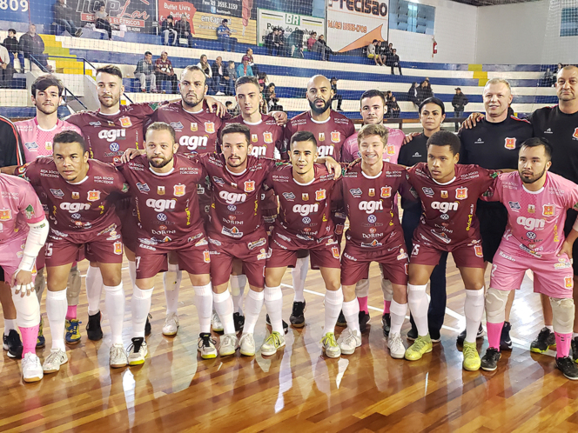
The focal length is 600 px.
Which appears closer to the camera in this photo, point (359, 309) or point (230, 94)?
point (359, 309)

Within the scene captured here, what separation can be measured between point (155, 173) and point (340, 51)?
20958mm

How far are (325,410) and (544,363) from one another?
1856mm

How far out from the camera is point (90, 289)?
5.07m

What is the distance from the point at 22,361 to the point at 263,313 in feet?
6.77

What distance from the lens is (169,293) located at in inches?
202

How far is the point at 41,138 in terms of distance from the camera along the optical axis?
4.92m

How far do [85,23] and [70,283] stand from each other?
14.2 meters

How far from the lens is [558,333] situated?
4.30 m

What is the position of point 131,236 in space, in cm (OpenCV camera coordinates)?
(-128, 16, 502)

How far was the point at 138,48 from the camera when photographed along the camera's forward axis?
1769 centimetres

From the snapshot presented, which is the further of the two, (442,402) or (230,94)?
(230,94)

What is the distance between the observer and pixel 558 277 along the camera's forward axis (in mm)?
4162

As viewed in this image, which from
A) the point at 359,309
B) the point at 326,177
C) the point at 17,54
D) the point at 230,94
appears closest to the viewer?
the point at 326,177

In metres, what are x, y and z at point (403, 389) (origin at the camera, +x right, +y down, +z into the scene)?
(0.78, 1.18, 4.06)

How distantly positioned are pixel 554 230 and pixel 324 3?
21.2 meters

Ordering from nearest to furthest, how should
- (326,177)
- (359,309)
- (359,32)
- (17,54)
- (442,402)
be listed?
(442,402) → (326,177) → (359,309) → (17,54) → (359,32)

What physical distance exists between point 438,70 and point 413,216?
22.4 m

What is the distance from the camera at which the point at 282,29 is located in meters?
22.0

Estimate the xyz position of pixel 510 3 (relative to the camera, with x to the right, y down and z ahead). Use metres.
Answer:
(10.60, -10.23, 28.27)

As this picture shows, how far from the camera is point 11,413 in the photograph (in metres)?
3.81

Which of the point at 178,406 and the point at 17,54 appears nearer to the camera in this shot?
the point at 178,406

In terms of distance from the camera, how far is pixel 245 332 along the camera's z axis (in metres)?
4.78
